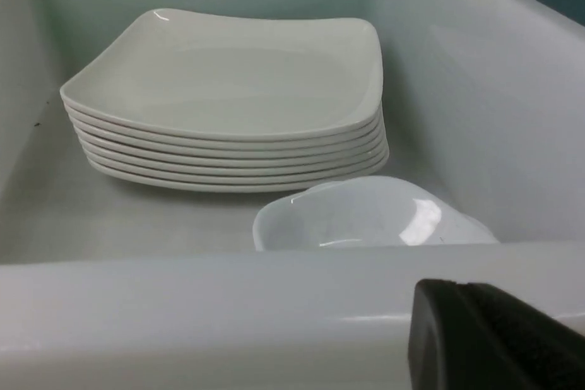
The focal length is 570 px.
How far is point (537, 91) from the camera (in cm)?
33.0
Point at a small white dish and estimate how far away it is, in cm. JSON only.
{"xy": [206, 76], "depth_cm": 48.6}
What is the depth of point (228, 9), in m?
0.595
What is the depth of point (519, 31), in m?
0.348
